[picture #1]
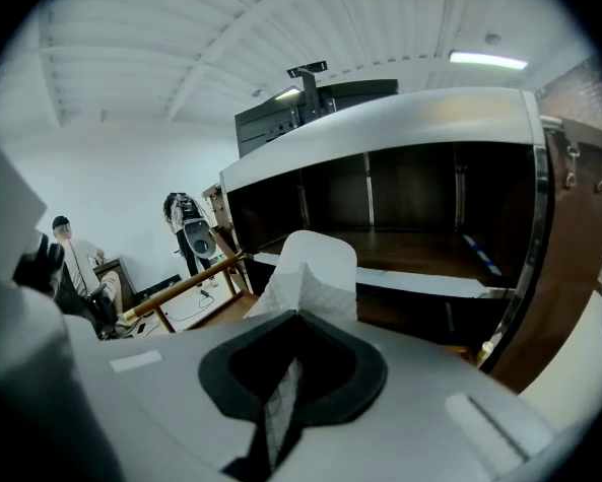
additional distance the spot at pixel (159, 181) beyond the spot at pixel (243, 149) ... 848 mm
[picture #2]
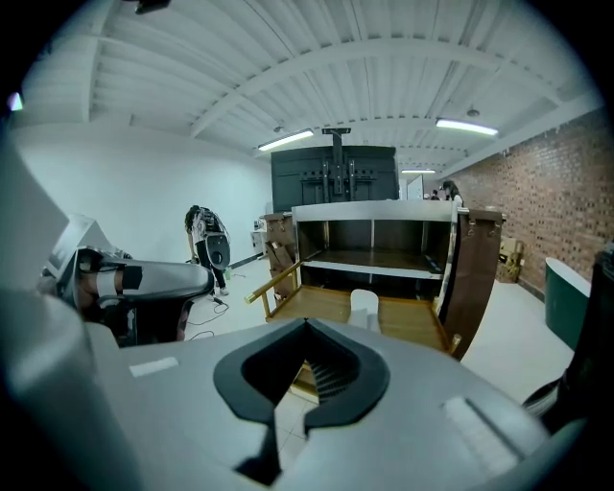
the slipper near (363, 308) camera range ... 516 mm
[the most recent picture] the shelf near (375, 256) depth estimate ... 845 mm
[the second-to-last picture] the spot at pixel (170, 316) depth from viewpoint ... 1305 mm
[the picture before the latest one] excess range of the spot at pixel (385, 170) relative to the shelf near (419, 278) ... 295 mm
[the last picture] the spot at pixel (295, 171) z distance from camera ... 1253 mm
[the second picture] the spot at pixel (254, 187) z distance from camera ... 3551 mm
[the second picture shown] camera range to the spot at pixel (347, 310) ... 561 mm
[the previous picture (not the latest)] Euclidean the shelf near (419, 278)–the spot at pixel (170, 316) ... 2125 mm
